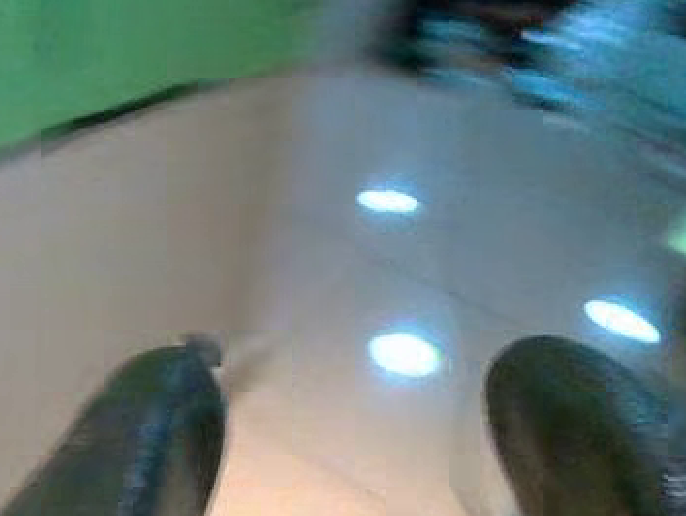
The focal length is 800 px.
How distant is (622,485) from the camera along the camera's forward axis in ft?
0.231

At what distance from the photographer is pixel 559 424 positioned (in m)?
0.081

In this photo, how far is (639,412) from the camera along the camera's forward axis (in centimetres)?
7.6

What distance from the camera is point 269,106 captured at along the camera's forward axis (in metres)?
0.845

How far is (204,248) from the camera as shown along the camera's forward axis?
2.865ft

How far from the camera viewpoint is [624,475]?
7.1 centimetres

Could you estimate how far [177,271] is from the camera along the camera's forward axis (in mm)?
850

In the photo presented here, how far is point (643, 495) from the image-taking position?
6.8cm

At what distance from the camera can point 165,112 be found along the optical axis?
71.6 centimetres
